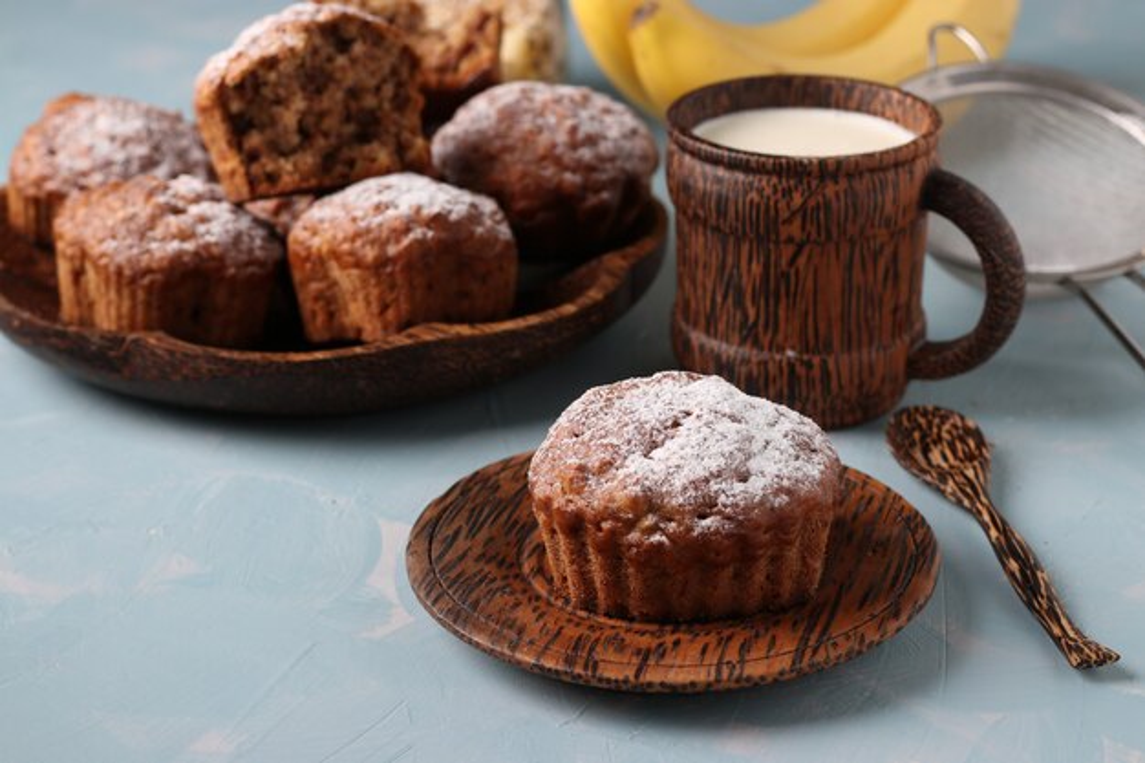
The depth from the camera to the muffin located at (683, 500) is 55 cm.
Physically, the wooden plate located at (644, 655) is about 12 cm in length.
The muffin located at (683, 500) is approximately 7 cm in width.
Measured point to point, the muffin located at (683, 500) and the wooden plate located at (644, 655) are 4 cm apart.
